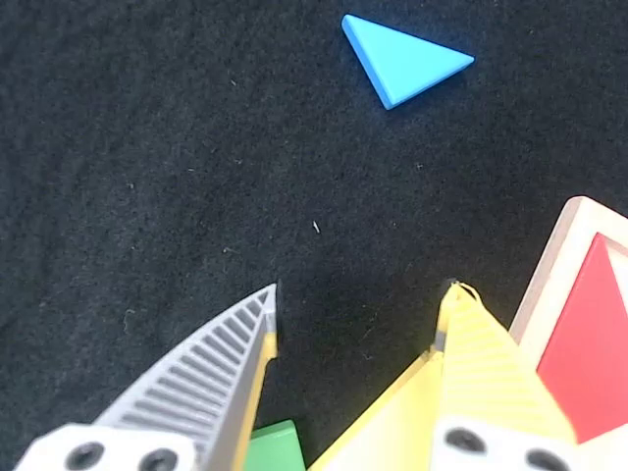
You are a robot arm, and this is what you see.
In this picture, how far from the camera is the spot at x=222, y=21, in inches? Around 5.9 inches.
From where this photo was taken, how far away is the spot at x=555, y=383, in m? 0.153 metres from the camera.
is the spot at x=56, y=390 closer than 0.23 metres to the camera yes
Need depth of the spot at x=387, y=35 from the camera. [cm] Estimated at 14.9 centimetres.
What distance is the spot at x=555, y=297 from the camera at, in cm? About 15.3 centimetres.
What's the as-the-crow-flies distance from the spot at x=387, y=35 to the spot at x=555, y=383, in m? That's roughly 0.131 metres.
